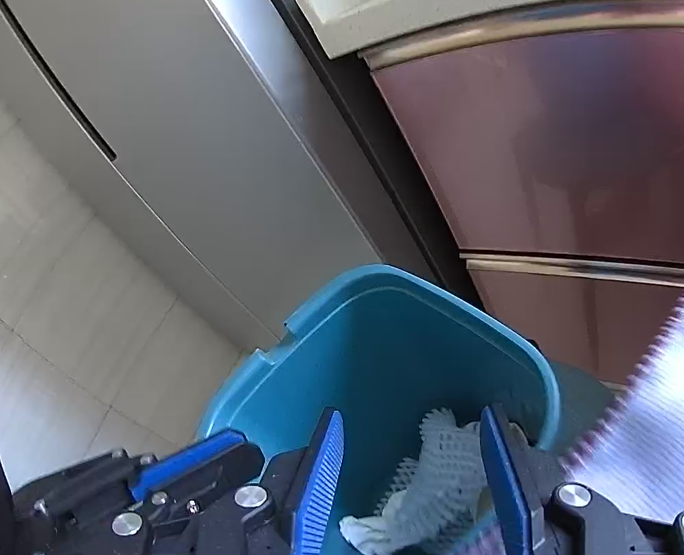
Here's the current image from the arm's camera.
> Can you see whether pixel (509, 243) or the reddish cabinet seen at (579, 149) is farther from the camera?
pixel (509, 243)
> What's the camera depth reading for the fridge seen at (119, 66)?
roughly 486 mm
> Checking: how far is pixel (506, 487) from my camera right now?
roughly 81 mm
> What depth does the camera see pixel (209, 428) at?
roughly 275 mm
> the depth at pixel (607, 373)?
roughly 620 mm
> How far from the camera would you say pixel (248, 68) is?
roughly 401 mm
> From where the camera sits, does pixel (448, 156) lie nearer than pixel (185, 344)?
yes
